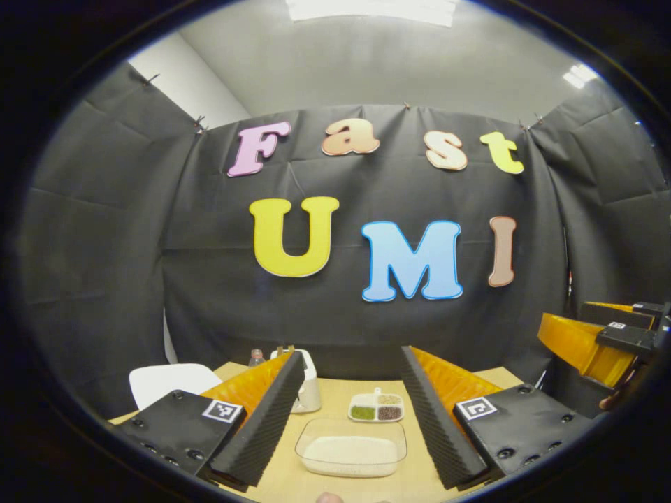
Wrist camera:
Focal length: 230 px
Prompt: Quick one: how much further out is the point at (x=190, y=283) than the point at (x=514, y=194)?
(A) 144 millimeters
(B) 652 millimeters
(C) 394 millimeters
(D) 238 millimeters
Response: A

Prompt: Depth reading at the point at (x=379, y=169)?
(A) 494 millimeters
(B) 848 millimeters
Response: B

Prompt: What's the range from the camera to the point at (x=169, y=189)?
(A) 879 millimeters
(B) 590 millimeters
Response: A

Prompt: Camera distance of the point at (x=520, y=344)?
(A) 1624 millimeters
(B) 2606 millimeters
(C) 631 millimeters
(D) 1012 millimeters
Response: C

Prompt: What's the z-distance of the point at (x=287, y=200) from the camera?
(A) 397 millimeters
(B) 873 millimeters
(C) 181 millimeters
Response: B

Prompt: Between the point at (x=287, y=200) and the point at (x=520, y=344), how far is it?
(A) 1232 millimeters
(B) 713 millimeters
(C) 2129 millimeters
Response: A

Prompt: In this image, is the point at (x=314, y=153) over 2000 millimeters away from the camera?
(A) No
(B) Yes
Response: A

